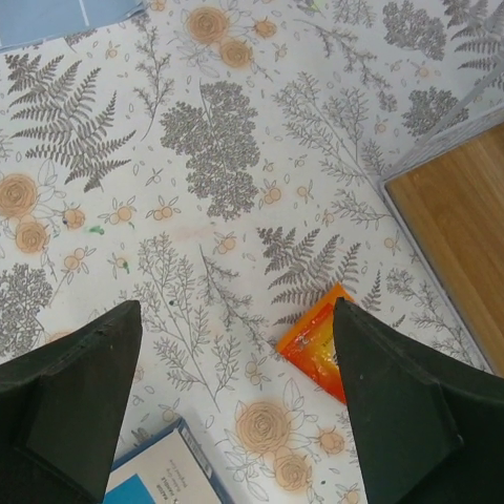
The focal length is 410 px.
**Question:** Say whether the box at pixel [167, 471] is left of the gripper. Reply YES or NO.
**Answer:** YES

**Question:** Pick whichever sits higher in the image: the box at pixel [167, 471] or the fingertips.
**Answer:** the fingertips

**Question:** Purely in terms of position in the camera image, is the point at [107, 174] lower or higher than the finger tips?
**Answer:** higher

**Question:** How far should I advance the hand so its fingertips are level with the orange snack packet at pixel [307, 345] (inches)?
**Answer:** 2.8 in

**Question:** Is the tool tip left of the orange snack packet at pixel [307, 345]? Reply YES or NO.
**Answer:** YES

